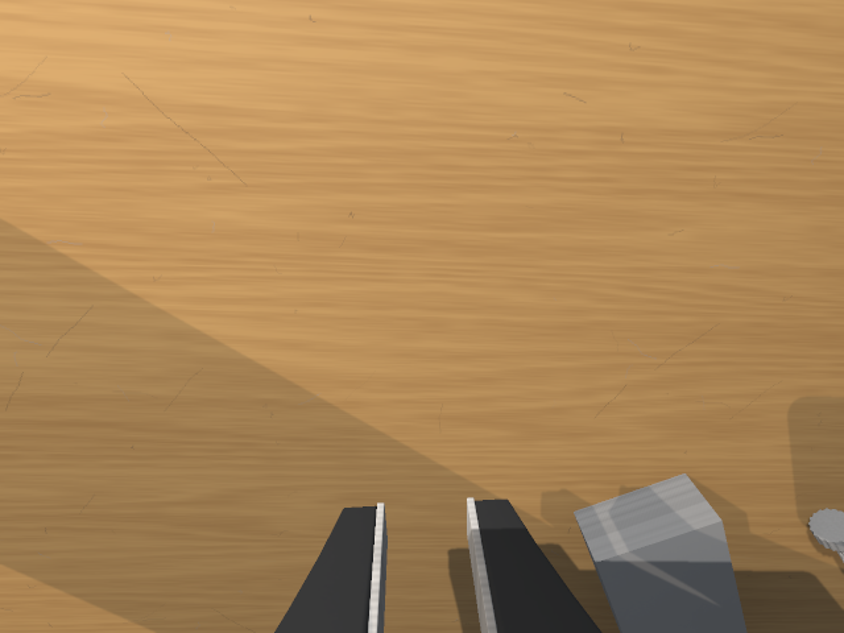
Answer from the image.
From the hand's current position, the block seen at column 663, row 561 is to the right.
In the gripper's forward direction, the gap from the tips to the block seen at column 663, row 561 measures 2.9cm.
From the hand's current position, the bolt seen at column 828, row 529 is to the right.
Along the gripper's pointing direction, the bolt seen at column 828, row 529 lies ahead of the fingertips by 4.3cm.
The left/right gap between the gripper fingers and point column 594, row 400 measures 5.0cm to the right.
